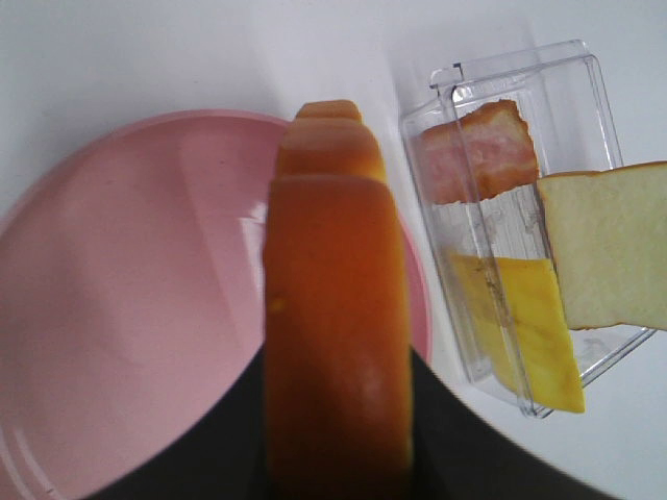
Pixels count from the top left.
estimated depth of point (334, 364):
2.5 inches
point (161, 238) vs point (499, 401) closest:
Point (161, 238)
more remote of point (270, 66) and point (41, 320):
Point (270, 66)
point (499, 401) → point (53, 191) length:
11.4 inches
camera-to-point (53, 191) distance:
7.9 inches
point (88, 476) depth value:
8.1 inches
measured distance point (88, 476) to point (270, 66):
8.0 inches
